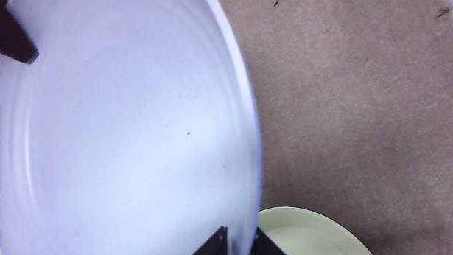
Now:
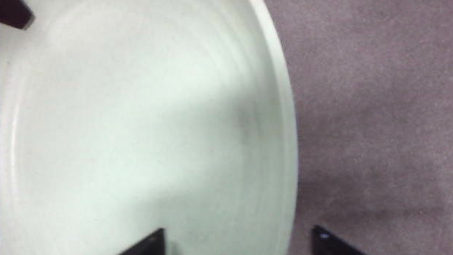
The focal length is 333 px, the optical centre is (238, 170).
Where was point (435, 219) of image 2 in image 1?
[438, 238]
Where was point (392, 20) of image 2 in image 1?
[367, 63]
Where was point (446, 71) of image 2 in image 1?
[422, 101]
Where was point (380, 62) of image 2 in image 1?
[362, 100]
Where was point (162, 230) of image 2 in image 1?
on the gripper
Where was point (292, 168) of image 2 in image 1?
moved
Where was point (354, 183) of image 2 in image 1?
[357, 213]
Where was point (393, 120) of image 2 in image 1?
[383, 150]
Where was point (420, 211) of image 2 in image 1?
[422, 232]
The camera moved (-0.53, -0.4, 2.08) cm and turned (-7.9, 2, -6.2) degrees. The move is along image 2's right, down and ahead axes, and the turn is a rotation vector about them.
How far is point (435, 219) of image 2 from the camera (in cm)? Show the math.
Match in image 1: (438, 238)
Lens distortion: small
With the camera's turn undone = (438, 238) rotated by (7.9, -2, 6.2) degrees = (413, 210)
Parallax in x = 413 − 435 = -22 px
Pixels from centre = 413 − 238 = 175 px
Depth = (focal length × move right − pixels from centre × move ahead) / parallax = (333 × (-0.53) − 175 × 2.08) / (-22) = (-176.49 − 364) / (-22) = -540.49 / (-22) = 24.6 cm
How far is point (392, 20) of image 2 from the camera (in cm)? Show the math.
Match in image 1: (367, 63)
Lens distortion: small
With the camera's turn undone = (367, 63) rotated by (7.9, -2, 6.2) degrees = (374, 27)
Parallax in x = 374 − 392 = -18 px
Pixels from centre = 374 − 238 = 136 px
Depth = (focal length × move right − pixels from centre × move ahead) / parallax = (333 × (-0.53) − 136 × 2.08) / (-18) = (-176.49 − 282.88) / (-18) = -459.37 / (-18) = 25.5 cm
